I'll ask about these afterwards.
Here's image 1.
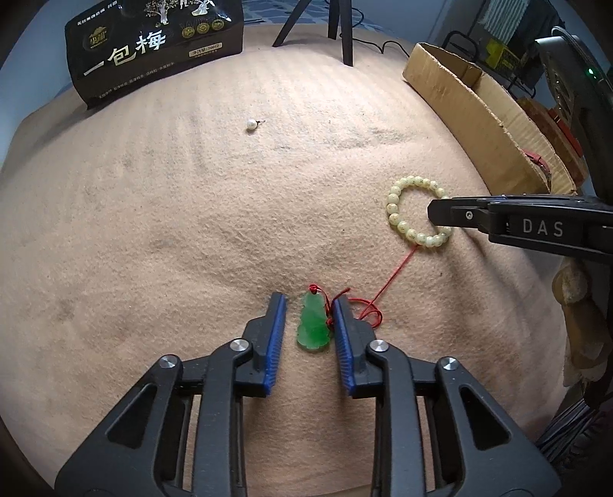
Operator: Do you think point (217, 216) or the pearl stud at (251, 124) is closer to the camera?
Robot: Point (217, 216).
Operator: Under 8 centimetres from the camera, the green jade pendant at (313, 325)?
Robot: Nope.
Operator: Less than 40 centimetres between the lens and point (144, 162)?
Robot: Yep.
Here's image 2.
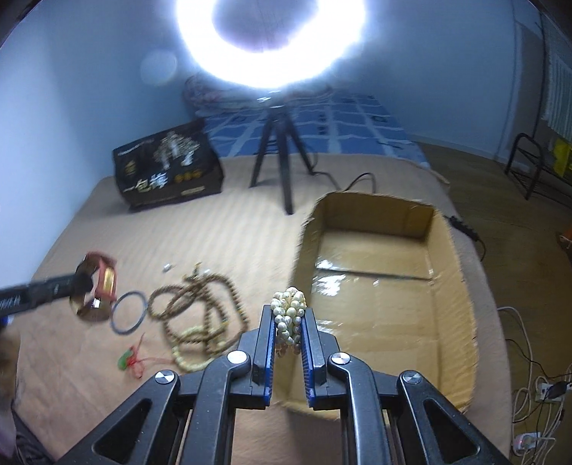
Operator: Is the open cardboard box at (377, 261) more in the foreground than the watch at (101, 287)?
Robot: Nope.
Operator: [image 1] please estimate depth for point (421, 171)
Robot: ~17.4 centimetres.
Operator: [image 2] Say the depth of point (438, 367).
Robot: ~17.3 centimetres.
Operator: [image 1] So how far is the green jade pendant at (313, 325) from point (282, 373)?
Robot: ~3.0 centimetres.
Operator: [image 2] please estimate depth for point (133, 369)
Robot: ~20.5 centimetres.
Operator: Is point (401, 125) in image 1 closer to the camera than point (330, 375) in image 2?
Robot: Nope.
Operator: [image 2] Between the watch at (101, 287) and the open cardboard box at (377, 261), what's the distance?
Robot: ~30.0 centimetres.
